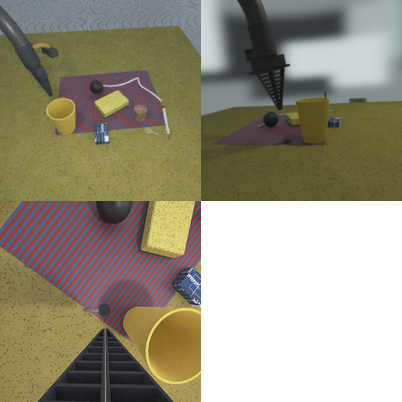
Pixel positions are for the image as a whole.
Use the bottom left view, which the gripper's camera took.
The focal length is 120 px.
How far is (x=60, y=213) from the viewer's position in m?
0.201

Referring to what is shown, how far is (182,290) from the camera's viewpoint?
233mm

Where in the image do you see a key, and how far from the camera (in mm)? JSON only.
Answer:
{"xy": [100, 309], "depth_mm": 224}

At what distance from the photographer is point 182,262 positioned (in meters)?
0.246

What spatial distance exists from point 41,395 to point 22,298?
0.185 meters

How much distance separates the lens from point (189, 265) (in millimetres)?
249

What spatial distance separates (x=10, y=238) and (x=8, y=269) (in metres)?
0.050

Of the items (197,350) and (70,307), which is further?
(70,307)

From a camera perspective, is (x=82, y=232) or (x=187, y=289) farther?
(x=187, y=289)

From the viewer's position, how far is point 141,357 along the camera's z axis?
252 mm

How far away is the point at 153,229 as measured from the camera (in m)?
0.197

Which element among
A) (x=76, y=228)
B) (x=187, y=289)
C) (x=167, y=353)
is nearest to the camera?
(x=167, y=353)

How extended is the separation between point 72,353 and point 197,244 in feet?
1.101

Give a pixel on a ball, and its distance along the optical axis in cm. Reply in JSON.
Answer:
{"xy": [113, 210], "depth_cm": 17.1}

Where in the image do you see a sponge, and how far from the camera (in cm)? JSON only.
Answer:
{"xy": [166, 228], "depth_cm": 20.1}

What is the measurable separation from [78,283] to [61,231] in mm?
92

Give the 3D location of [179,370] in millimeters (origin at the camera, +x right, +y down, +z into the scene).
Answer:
(103, 90, 154)

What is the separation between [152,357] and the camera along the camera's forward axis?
0.581 feet

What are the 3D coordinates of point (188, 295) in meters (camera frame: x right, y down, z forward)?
(0.172, -0.012, 0.233)

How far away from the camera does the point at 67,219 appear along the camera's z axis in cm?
20.4

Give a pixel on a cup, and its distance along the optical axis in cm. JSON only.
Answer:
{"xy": [167, 341], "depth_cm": 19.9}

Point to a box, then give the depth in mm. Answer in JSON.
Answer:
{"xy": [189, 286], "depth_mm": 230}
